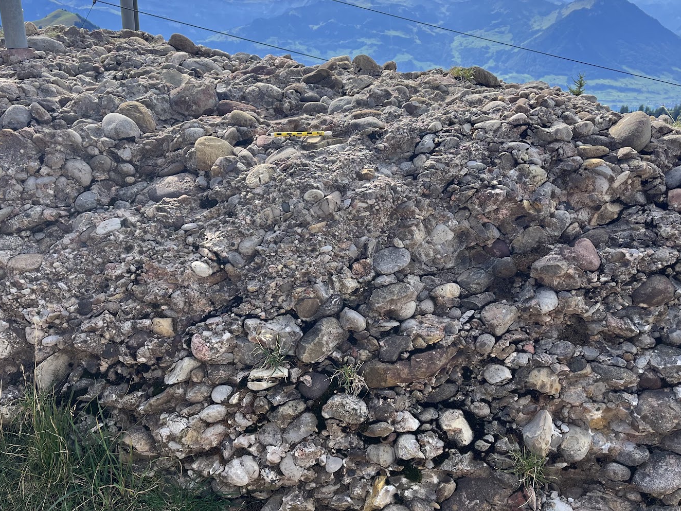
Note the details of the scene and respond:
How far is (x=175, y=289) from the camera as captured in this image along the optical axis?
3600mm

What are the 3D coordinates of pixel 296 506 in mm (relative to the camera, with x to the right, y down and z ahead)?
(-294, 1648, 3215)

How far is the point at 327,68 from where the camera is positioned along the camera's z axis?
6496 mm

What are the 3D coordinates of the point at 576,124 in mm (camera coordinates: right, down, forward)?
(2055, -1144, 4485)

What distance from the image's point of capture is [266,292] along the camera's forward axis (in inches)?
141

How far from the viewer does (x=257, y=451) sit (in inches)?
128

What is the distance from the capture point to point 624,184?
4.18m

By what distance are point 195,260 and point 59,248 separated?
1.16 metres

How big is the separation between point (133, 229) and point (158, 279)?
54 centimetres

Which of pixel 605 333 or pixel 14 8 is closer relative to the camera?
pixel 605 333

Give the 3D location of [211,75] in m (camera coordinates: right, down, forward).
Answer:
(-1.70, -2.37, 6.34)

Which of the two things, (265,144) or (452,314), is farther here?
(265,144)

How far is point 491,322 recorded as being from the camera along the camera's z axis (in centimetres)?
361

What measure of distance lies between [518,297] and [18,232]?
4.08 meters

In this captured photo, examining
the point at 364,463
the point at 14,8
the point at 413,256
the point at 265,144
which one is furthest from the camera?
the point at 14,8

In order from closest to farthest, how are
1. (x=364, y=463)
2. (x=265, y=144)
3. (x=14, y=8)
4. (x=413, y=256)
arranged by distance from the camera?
(x=364, y=463) → (x=413, y=256) → (x=265, y=144) → (x=14, y=8)

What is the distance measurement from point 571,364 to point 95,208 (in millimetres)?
4008

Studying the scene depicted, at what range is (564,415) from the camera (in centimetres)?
355

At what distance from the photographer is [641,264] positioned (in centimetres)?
381

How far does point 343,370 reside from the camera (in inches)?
133

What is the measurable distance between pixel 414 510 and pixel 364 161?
273 centimetres

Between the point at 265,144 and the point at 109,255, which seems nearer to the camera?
the point at 109,255

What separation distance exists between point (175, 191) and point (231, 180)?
506 mm
